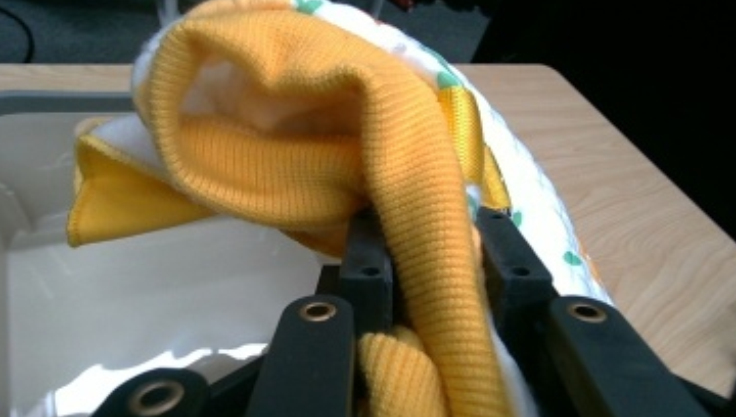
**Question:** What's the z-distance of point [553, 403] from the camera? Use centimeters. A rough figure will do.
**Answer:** 7 cm

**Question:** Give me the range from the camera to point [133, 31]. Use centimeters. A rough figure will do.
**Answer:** 144 cm

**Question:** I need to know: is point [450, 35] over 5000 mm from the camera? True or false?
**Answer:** false

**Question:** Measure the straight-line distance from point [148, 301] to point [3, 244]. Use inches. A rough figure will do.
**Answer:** 3 in

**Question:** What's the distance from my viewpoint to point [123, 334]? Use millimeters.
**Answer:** 244 mm

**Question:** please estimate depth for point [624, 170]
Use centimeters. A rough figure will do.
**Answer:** 53 cm

